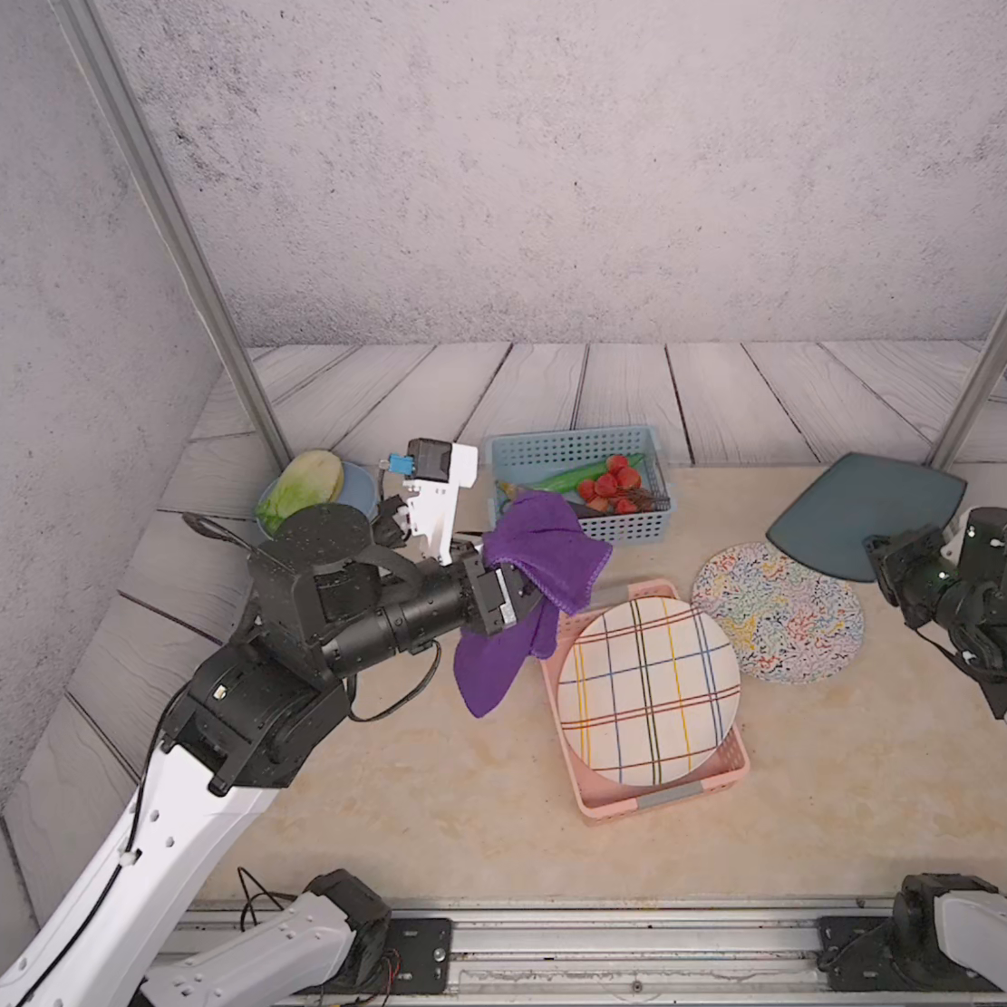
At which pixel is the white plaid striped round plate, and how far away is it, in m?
(649, 692), 0.905 m
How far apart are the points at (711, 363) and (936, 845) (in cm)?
73.6
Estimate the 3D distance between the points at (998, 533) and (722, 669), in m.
0.395
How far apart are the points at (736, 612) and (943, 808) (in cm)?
35.7
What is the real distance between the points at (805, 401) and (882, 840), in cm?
68.0
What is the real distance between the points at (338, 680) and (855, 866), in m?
0.677
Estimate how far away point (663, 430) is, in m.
1.207
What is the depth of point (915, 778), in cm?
87.9
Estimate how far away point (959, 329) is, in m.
1.064
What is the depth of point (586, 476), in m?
1.196
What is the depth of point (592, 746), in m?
0.896
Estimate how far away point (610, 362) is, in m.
1.100
